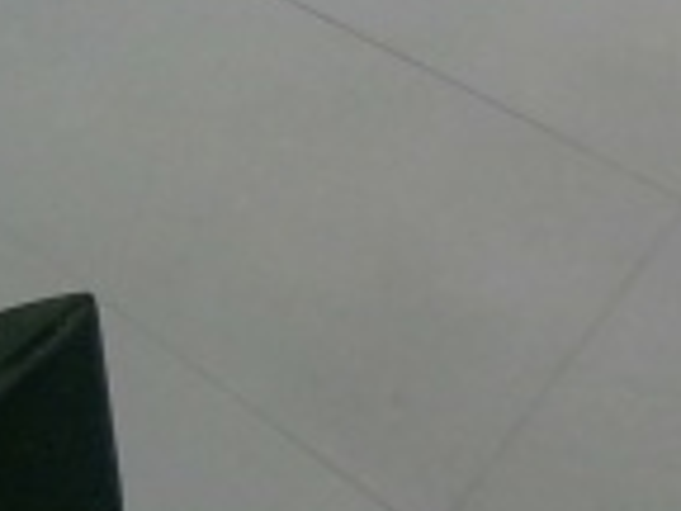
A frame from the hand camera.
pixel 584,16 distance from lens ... 255 mm
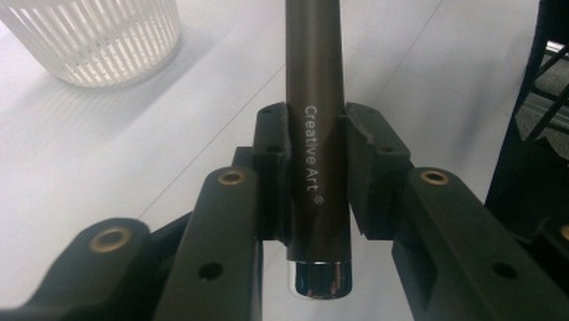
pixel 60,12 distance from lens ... 213 mm
